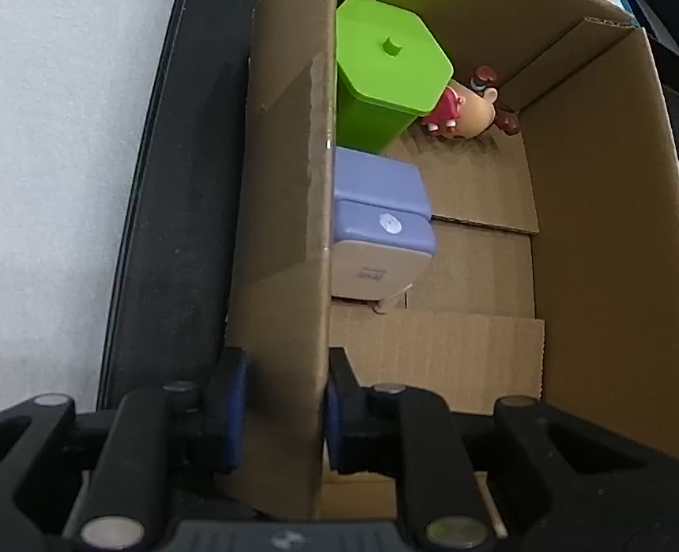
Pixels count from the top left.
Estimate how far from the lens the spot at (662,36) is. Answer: about 46.5 centimeters
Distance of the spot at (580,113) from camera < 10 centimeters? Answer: nope
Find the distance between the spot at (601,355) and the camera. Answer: about 23.7 centimeters
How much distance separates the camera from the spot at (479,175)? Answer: about 27.6 centimeters
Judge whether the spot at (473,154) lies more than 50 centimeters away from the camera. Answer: nope
